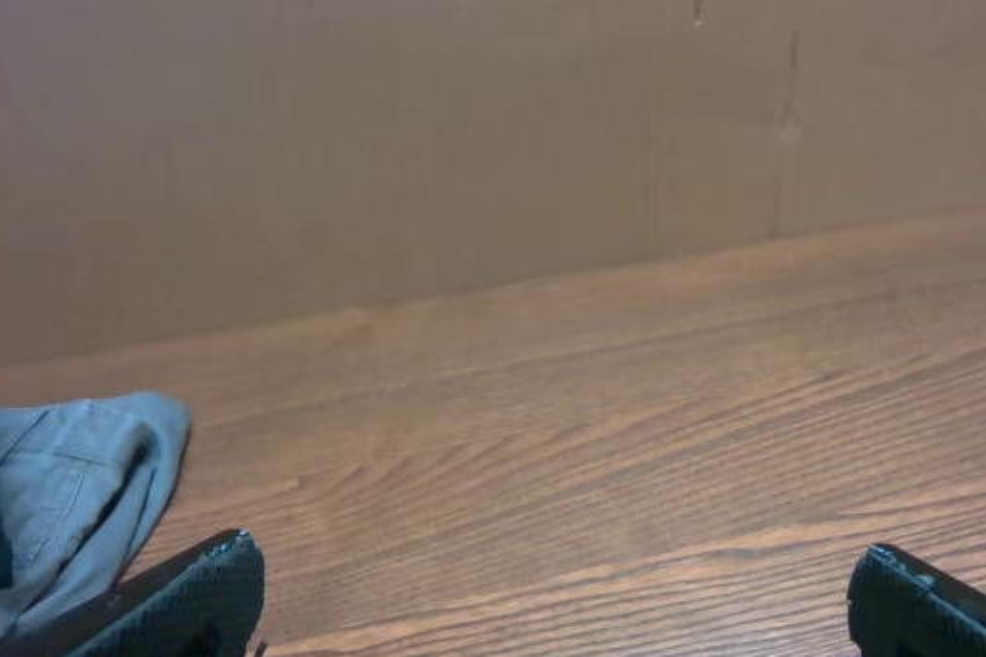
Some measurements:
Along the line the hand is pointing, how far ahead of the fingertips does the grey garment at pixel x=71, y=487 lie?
0.195m
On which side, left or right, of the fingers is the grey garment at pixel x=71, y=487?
left
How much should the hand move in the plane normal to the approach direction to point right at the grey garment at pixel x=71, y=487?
0.265m to the left, then 0.143m down
